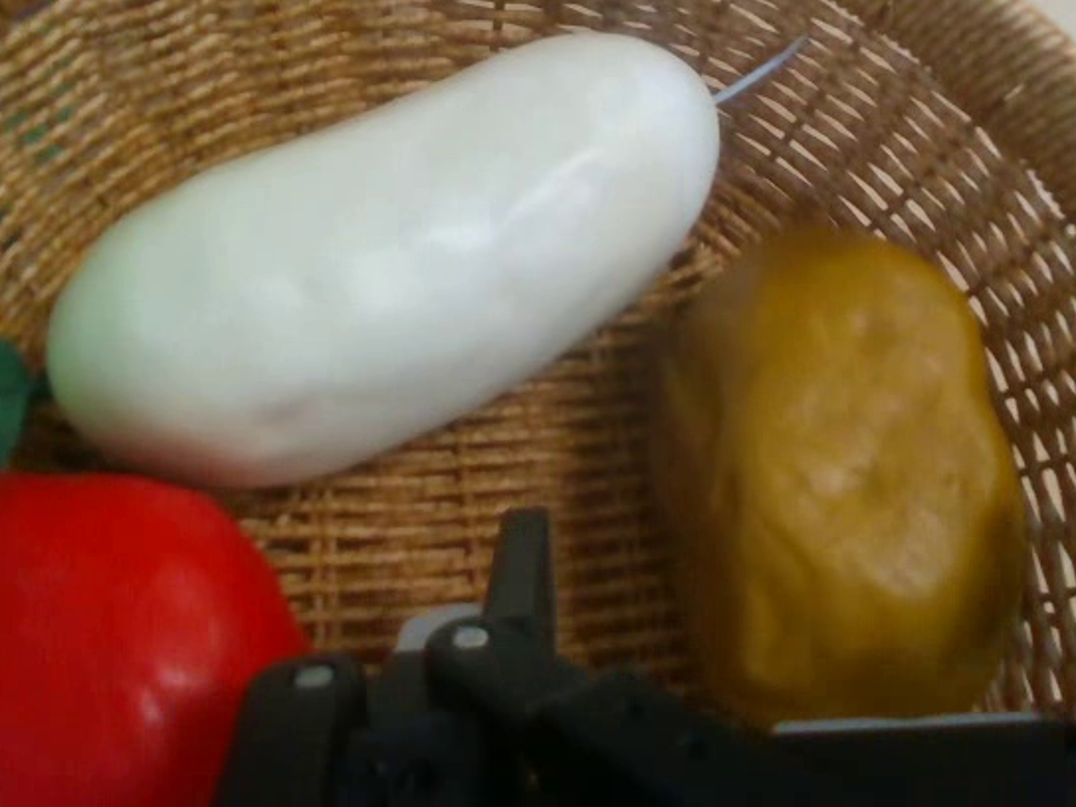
**Taking the top-left corner as the origin, which would have the minimum y pixel coordinate, the yellow-brown potato or the red tomato @ (x=104, y=639)?**
the yellow-brown potato

**To place a cup beside the red tomato @ (x=104, y=639) on the side away from the yellow-brown potato, should it go right or left of the red tomato @ (x=104, y=639) in the image?**
left

**Which side of the red tomato @ (x=104, y=639), right or left from the camera's view, is farther from the yellow-brown potato for a hand to reach in?**
left

**Which has less clearance from the photo's bottom edge, the yellow-brown potato or the red tomato @ (x=104, y=639)?**
the red tomato

